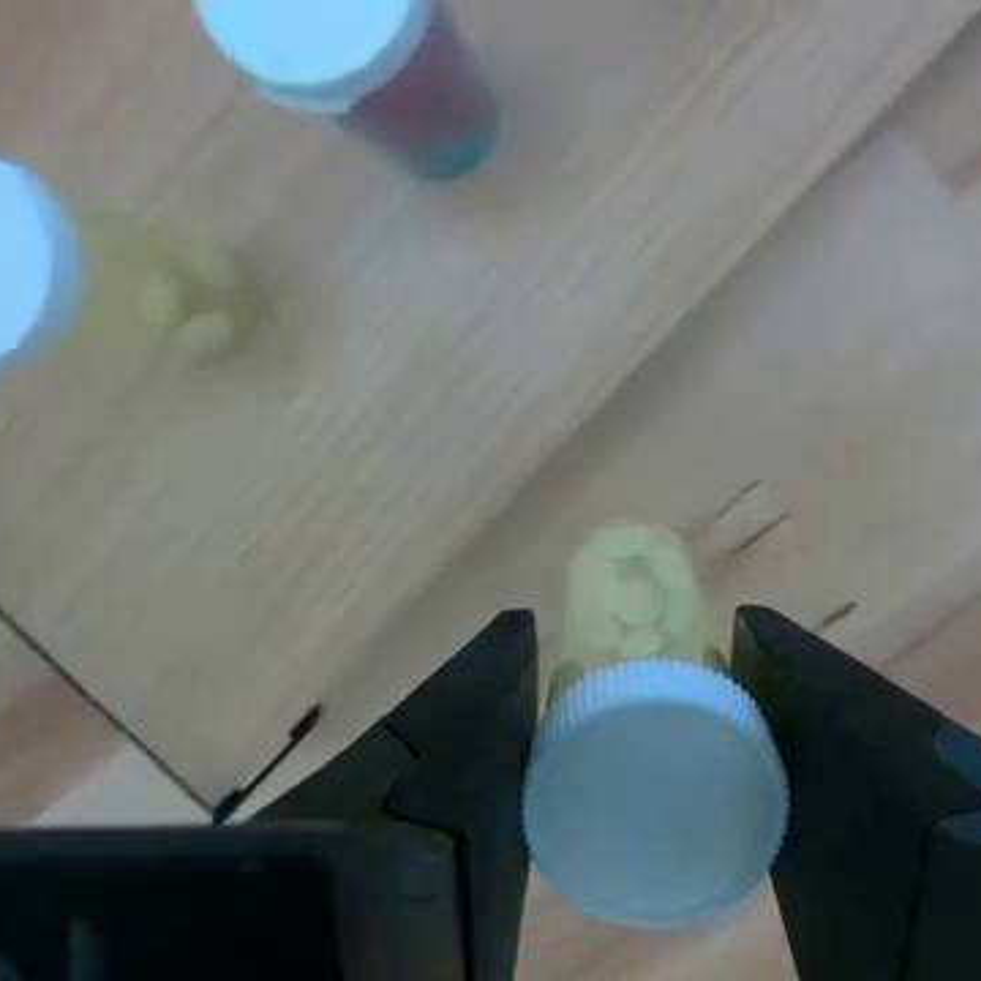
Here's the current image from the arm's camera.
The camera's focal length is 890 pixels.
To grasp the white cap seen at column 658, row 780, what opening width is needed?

About 2.5 cm.

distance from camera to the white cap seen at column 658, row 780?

About 8.3 cm.

